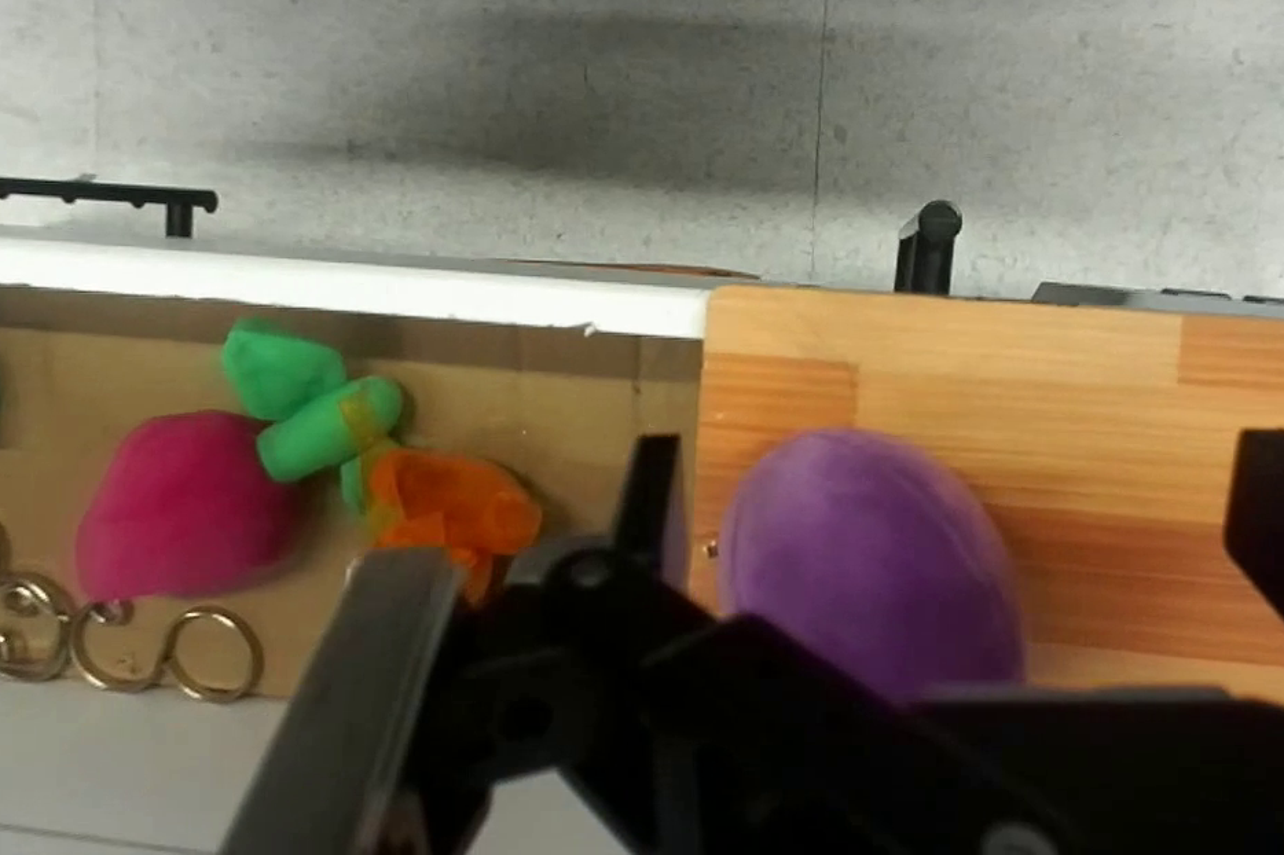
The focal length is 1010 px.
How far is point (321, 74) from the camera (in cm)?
84.7
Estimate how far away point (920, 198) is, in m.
0.817
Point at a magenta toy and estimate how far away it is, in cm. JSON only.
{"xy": [191, 506], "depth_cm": 31.1}
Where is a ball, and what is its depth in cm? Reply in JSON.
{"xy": [870, 551], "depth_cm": 18.7}
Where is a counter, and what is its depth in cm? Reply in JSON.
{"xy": [1111, 441], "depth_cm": 23.0}
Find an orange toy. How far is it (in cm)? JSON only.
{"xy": [454, 506], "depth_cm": 31.6}
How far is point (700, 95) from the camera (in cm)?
82.1
